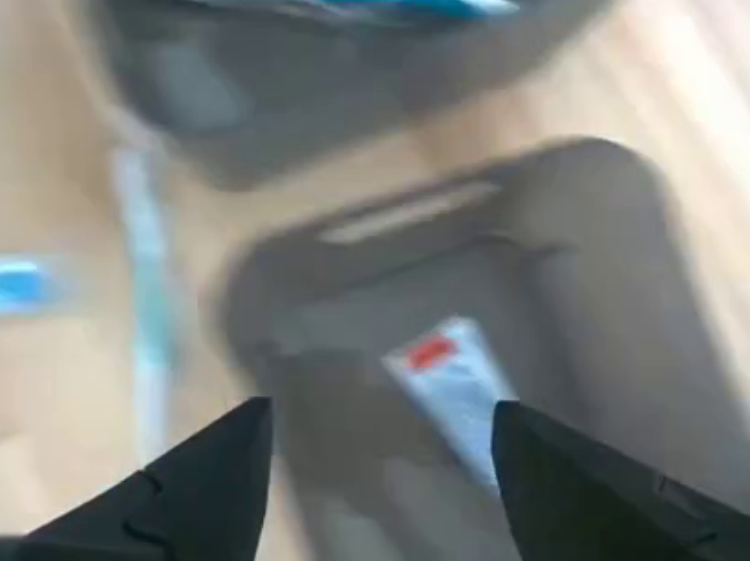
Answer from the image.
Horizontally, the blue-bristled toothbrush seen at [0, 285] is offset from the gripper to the left.
